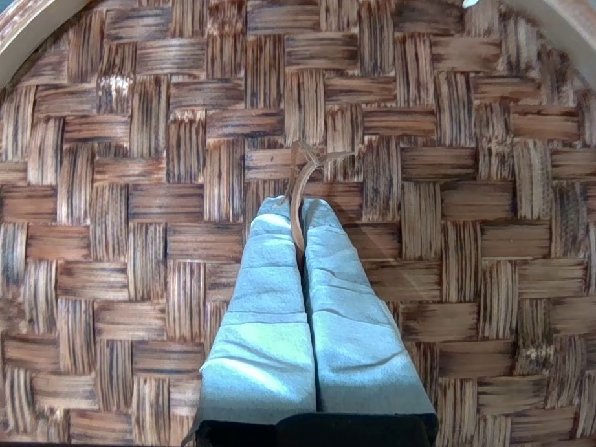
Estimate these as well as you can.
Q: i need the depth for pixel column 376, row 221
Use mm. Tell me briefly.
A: Roughly 171 millimetres.
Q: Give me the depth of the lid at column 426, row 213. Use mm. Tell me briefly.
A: Maybe 174 millimetres.
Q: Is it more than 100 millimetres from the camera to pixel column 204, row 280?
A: yes
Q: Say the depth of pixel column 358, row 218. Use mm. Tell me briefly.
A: 170 millimetres, roughly.
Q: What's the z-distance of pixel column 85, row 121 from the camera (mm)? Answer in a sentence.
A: It's about 176 millimetres away.
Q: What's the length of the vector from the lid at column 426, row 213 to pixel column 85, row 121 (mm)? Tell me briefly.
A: roughly 150 millimetres
